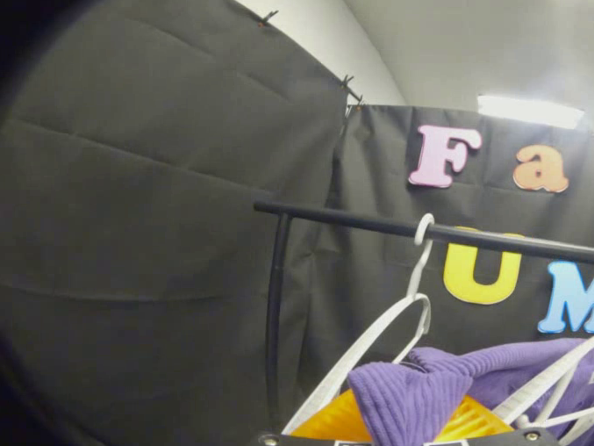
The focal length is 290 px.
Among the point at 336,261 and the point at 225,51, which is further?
the point at 336,261

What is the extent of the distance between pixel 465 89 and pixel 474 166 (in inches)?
88.09

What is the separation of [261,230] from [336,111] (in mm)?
755

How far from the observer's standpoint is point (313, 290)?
1.055 m

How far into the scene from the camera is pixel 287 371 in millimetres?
964

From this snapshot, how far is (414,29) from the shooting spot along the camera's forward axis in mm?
1746

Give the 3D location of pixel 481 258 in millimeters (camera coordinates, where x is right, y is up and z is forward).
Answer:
(661, -150, 851)

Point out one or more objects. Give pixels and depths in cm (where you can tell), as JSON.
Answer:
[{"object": "purple ribbed garment", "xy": [495, 370]}, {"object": "black rail", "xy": [531, 248], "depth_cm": 20.2}]

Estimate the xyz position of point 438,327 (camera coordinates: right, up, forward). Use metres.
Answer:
(0.489, -0.439, 0.858)

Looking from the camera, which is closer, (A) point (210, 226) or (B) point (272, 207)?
(B) point (272, 207)

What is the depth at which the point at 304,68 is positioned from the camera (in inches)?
42.09

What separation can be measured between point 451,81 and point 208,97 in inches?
107.19

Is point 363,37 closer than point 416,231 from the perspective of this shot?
No

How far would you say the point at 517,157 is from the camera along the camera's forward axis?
861 millimetres

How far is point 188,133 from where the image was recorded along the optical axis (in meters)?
0.720

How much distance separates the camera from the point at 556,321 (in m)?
0.626

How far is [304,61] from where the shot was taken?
1.057m

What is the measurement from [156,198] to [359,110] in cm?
105.0
